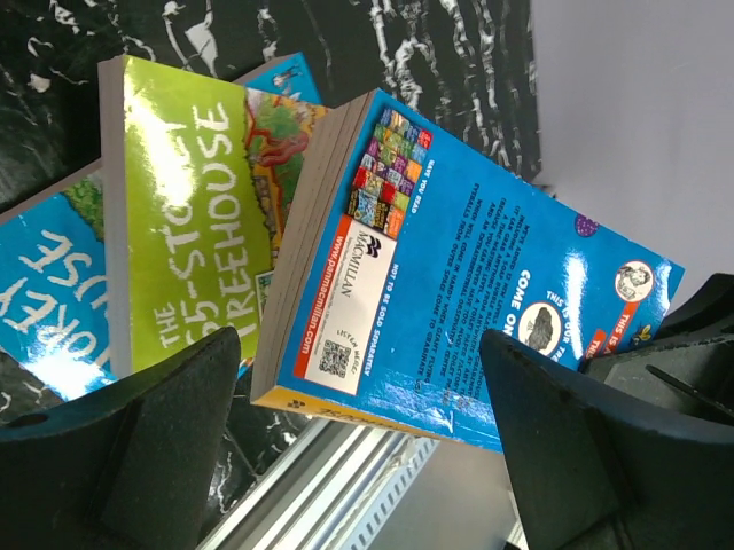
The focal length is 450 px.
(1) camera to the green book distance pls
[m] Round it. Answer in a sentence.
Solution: The estimated depth of the green book from the camera is 0.19 m.
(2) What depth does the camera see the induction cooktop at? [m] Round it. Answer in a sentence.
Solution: I'd need a view that shows the induction cooktop, and this one doesn't.
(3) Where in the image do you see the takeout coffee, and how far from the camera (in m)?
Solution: I'd need a view that shows the takeout coffee, and this one doesn't.
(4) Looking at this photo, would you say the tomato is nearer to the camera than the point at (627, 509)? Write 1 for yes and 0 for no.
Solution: I can't tell, because I don't see any tomato.
